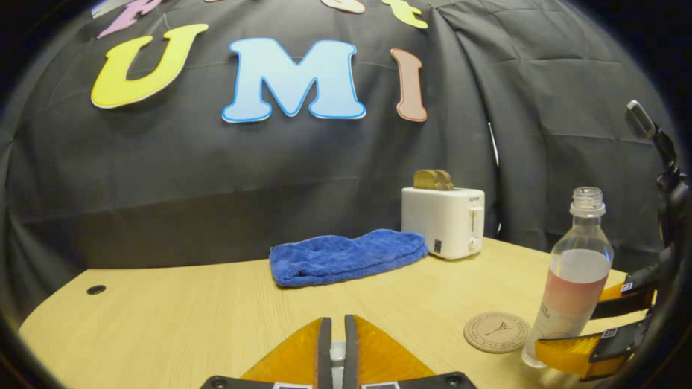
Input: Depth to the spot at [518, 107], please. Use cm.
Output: 69.9 centimetres
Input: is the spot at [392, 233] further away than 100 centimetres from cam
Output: no
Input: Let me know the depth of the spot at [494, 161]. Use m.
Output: 0.808 metres
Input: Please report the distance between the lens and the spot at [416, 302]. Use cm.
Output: 33.0 centimetres
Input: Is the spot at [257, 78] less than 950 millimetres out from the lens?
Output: yes
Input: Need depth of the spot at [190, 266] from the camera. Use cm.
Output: 48.0 centimetres
